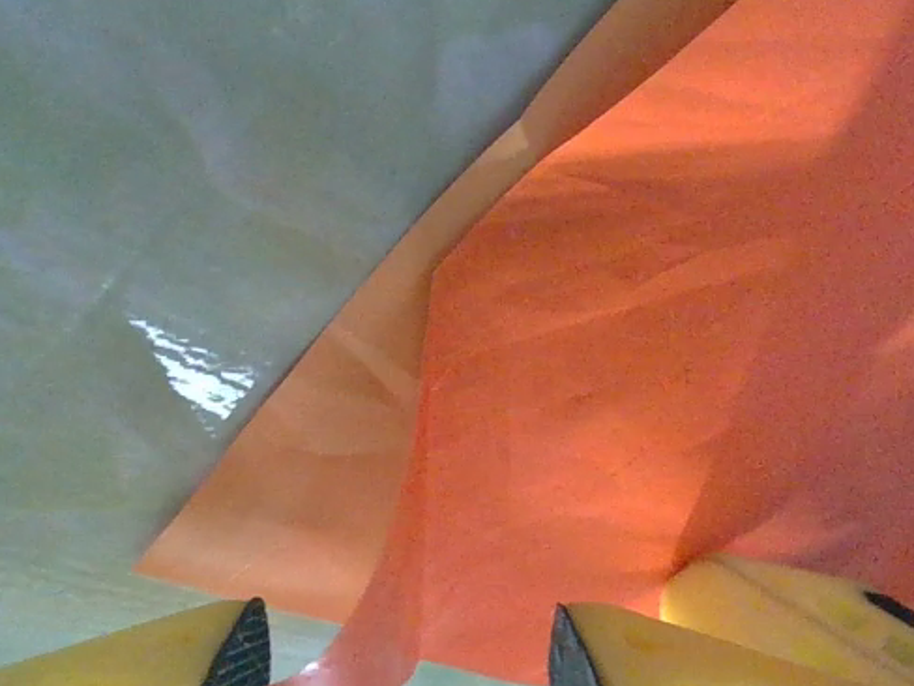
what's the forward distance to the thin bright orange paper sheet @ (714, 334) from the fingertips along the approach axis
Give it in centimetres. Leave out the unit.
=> 3.9
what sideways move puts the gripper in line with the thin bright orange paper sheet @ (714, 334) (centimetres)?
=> 4.9 right
